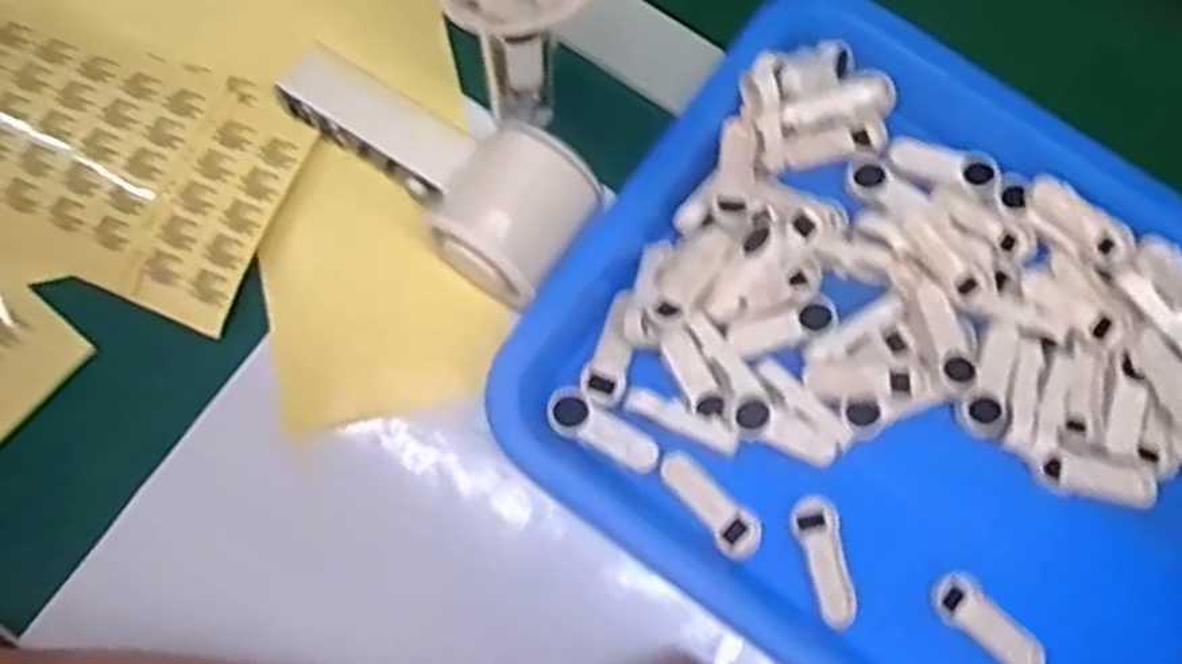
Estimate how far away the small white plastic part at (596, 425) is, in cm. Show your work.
Endpoints: (549, 400), (654, 468)
Actual size ≈ 5.3 cm
Size in pixels = √((654 − 549)² + (468 − 400)²) = 125 px
Focal length ≈ 920 px
Depth = focal length × actual size ÷ size in pixels = 920 × 5.3 ÷ 125 = 39.0 cm
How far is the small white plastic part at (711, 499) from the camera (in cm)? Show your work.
Endpoints: (663, 459), (755, 551)
Actual size ≈ 5.4 cm
Size in pixels = √((755 − 663)² + (551 − 459)²) = 130 px
Depth = focal length × actual size ÷ size in pixels = 920 × 5.4 ÷ 130 = 38.2 cm
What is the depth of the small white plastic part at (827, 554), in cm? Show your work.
Endpoints: (806, 496), (849, 625)
Actual size ≈ 5.6 cm
Size in pixels = √((849 − 806)² + (625 − 496)²) = 136 px
Depth = focal length × actual size ÷ size in pixels = 920 × 5.6 ÷ 136 = 37.9 cm
